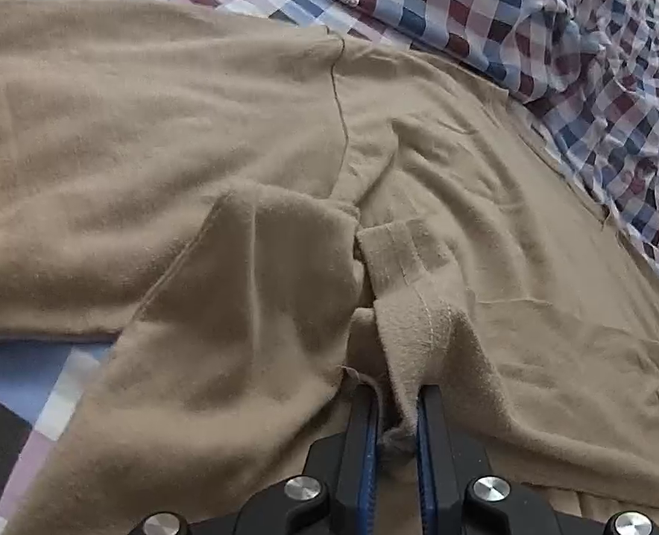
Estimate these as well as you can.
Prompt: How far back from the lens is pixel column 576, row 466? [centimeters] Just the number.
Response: 16.8

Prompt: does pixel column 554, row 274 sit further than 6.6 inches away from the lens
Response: yes

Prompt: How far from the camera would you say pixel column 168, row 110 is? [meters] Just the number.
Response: 0.167

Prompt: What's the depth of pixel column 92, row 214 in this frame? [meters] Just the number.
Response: 0.119

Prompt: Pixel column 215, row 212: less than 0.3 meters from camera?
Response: yes

